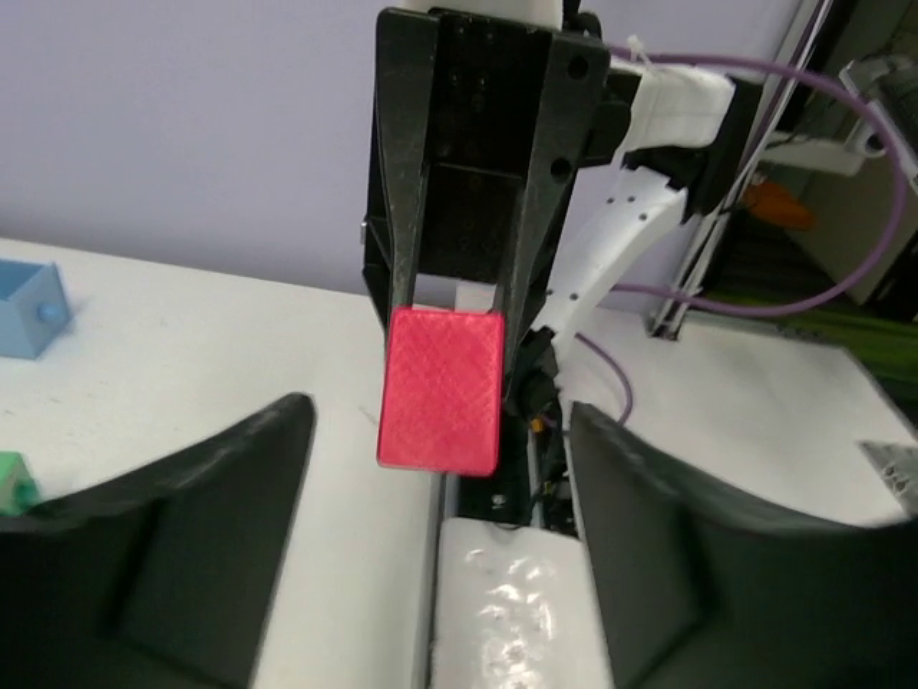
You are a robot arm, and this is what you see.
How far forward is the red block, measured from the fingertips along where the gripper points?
In the gripper's forward direction, the gap from the tips to the red block measures 0.7 cm.

